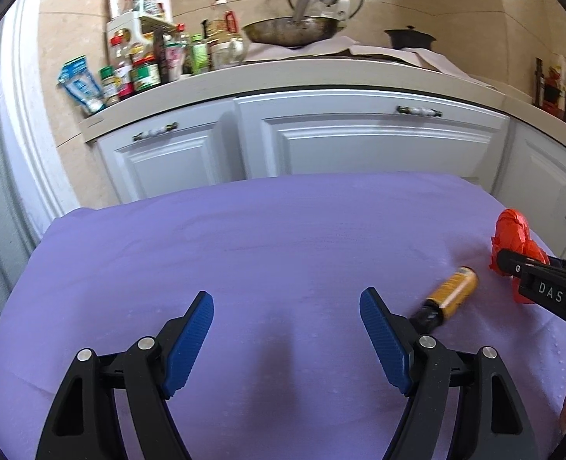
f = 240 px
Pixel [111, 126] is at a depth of 42 cm.
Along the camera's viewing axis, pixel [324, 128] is 45 cm out.
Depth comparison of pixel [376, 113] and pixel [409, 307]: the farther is pixel [376, 113].
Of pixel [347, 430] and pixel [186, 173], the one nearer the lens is pixel [347, 430].
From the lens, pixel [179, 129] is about 46 cm away.
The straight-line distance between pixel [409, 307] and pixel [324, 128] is 40 cm.
